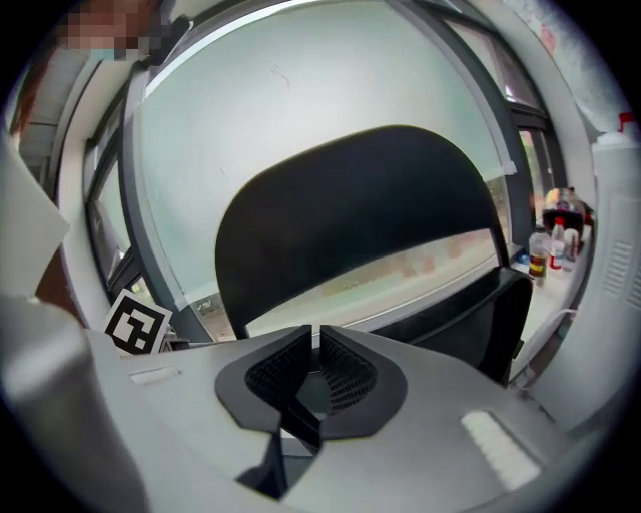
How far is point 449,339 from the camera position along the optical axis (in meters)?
0.351

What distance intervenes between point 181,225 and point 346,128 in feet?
2.284

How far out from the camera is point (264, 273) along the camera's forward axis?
0.680ft

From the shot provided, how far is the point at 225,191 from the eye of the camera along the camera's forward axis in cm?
44.3

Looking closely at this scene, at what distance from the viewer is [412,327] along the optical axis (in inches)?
17.65

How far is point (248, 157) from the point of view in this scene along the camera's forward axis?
0.414 meters

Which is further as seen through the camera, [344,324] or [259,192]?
[344,324]

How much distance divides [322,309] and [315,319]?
54 millimetres

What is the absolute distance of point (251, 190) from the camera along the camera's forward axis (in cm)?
19.3

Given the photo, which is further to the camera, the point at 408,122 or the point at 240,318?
the point at 408,122

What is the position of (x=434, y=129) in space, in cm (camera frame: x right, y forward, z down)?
(38.8, 35.5, -42.0)

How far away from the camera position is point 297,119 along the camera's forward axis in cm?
37.8

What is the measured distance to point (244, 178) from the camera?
16.98 inches

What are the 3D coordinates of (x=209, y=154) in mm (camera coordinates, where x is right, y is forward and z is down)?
(-391, 410, -348)

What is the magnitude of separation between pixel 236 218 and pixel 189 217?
0.477 m

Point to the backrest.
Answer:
[360,210]

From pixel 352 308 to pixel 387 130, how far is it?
564 mm

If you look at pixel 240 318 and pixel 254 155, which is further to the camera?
pixel 254 155
